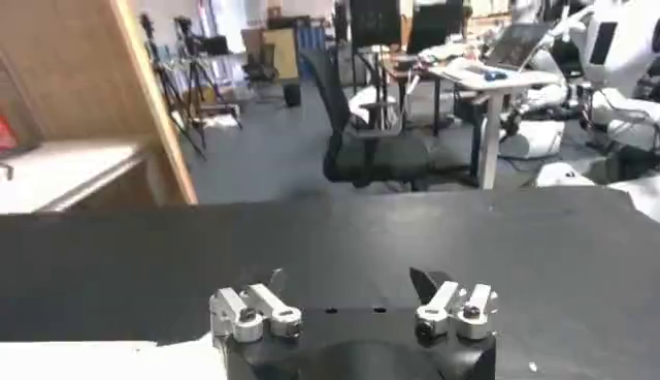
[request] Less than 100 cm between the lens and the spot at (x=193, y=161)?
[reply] No
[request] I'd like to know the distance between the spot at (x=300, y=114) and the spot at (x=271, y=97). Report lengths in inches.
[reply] 58.5 in
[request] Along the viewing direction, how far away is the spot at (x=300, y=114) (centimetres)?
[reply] 481.8 cm
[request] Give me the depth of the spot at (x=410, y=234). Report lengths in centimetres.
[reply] 49.4 cm
